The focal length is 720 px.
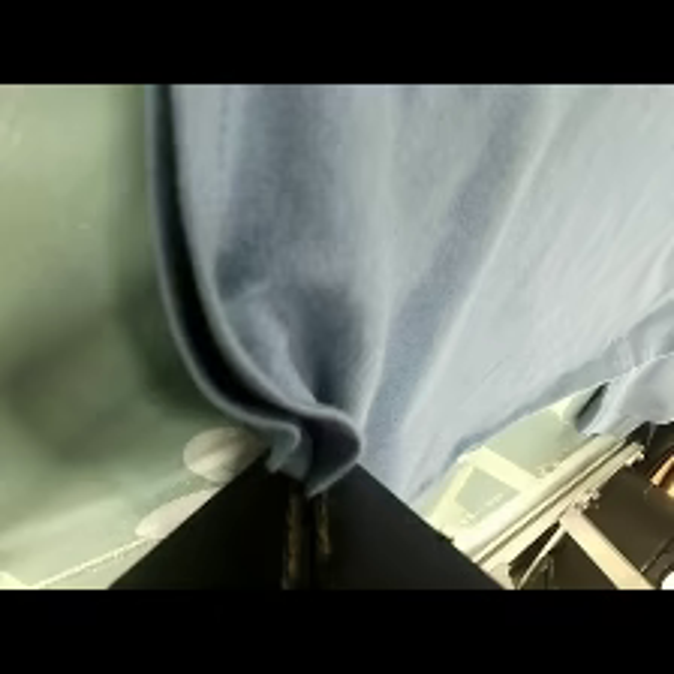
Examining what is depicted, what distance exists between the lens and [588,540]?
72.3 cm
